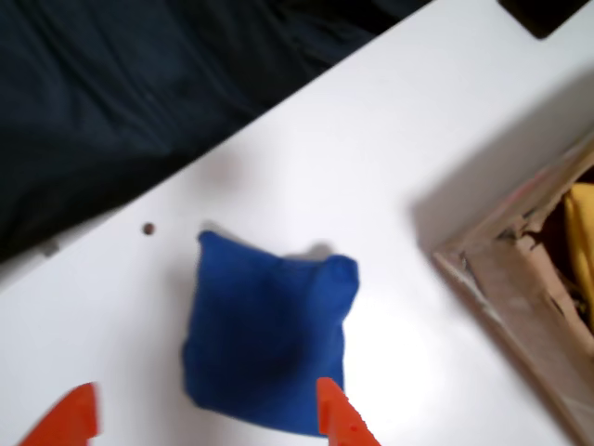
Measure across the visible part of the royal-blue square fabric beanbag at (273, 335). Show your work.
Real span ≈ 8.3 cm
Edge pixels: (189, 322), (343, 346)
Span in pixels = √((343 − 189)² + (346 − 322)²) = 156 px
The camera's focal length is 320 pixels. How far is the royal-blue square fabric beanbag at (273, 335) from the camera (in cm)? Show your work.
Distance from the camera = focal length × real span / span in pixels = 320 × 8.3 / 156 = 17.0 cm
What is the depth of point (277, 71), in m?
0.275
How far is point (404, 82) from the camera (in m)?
0.197
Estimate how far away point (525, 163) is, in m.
0.190
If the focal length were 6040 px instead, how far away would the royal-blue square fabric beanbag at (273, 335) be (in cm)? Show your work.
Distance from the camera = focal length × real span / span in pixels = 6040 × 8.3 / 156 = 321.4 cm
